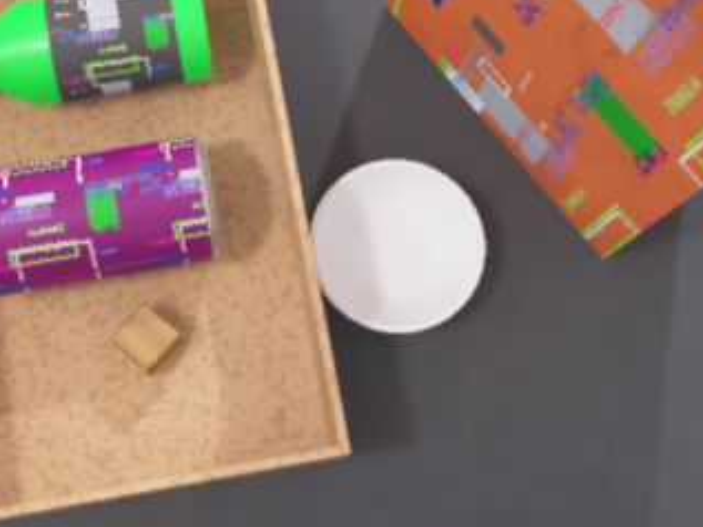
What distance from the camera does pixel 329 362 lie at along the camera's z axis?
627 millimetres

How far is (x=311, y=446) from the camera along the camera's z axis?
0.690 meters

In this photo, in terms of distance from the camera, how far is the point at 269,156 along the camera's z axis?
2.353ft

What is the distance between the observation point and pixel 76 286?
69.6 cm

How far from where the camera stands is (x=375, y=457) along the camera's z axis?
27.35 inches

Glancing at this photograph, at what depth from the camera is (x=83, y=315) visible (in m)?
0.693

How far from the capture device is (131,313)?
69.6cm
